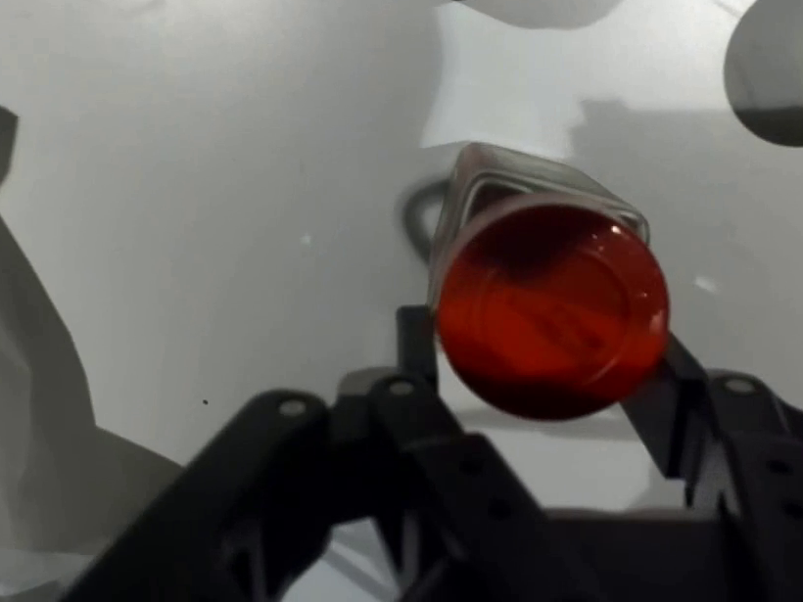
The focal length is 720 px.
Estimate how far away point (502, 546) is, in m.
0.080
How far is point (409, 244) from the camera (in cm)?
24.8
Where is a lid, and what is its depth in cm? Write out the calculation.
Position in the image: (552, 304)
Edge pixels: (437, 306), (667, 306)
Span in pixels = 667 - 437 = 230 px
Real span: about 4.3 cm
Distance from the camera = focal length * real span / span in pixels = 720 * 4.3 / 230 = 13.5 cm
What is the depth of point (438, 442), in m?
0.102
